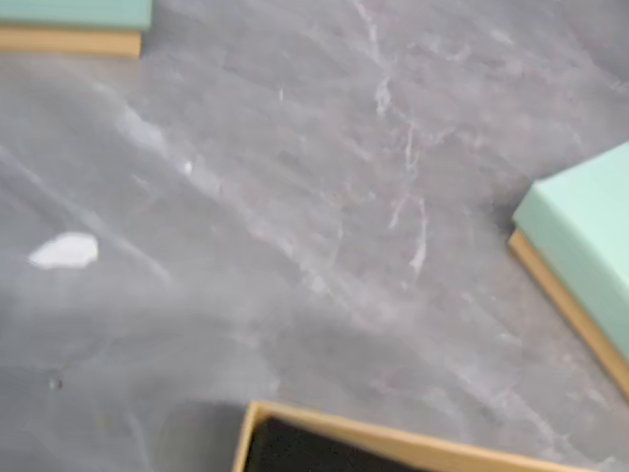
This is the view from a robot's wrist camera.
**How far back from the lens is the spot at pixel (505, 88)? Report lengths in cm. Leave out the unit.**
24.9

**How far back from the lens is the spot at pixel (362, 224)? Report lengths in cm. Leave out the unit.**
19.3

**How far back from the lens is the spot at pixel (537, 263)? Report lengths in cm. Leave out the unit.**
19.1

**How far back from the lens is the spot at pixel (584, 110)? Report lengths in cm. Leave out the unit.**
25.5

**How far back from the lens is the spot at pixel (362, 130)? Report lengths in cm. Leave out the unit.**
21.6

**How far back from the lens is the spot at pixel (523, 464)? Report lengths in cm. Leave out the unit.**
13.5

